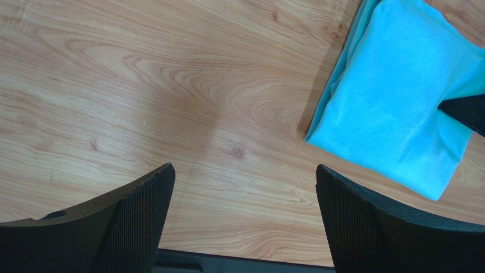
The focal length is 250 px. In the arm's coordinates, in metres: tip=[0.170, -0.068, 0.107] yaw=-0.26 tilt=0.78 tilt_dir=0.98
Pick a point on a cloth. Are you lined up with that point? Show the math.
Cloth: at (410, 65)
Where the gripper would land if lowered vertically: (213, 142)
Error right in the picture ≈ 0.218 m
Error up in the picture ≈ 0.084 m
Picture right, in the arm's axes = (cos(yaw), sin(yaw)) = (cos(-0.26), sin(-0.26)) = (0.966, -0.257)
Picture up, in the arm's axes = (-sin(yaw), cos(yaw)) = (0.257, 0.966)
Move = error right × picture right + error up × picture up = 0.218 × (0.966, -0.257) + 0.084 × (0.257, 0.966) = (0.232, 0.025) m
Target = tip + move = (0.170, -0.068) + (0.232, 0.025) = (0.402, -0.043) m
Distance to move = √(0.232² + 0.025²) = 0.233 m
Lined up (within 0.02 m)? 0.233 ≥ 0.02, so no
